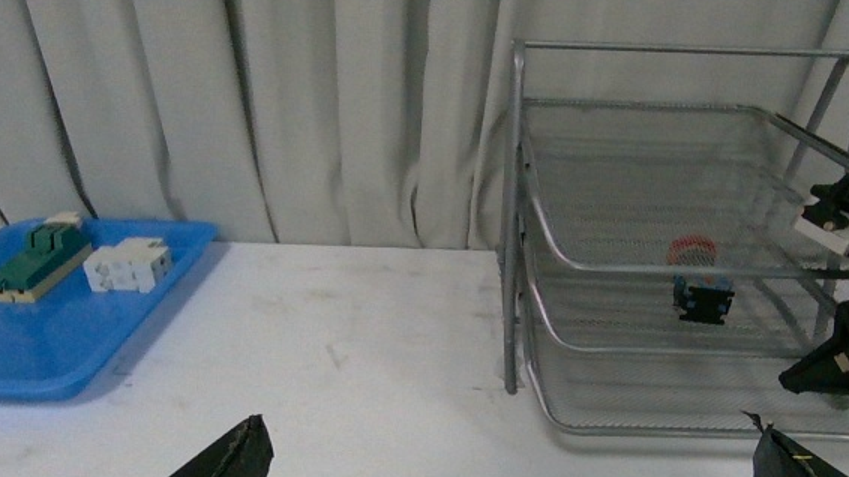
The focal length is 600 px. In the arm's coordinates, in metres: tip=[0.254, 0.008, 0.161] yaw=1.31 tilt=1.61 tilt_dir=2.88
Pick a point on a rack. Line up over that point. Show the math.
Rack: pixel (513, 230)
Going straight down, the gripper lands: below the picture
Error right in the picture ≈ 0.048 m
Error up in the picture ≈ 0.385 m
Picture right, in the arm's axes = (cos(yaw), sin(yaw)) = (cos(1.31), sin(1.31)) = (0.258, 0.966)
Picture up, in the arm's axes = (-sin(yaw), cos(yaw)) = (-0.966, 0.258)
Move = error right × picture right + error up × picture up = 0.048 × (0.258, 0.966) + 0.385 × (-0.966, 0.258) = (-0.360, 0.146) m
Goal = tip + move = (0.254, 0.008) + (-0.360, 0.146) = (-0.106, 0.154) m
Distance to move = √((-0.360)² + 0.146²) = 0.388 m
Lined up to begin with (within 0.02 m)? 0.388 ≥ 0.02, so no
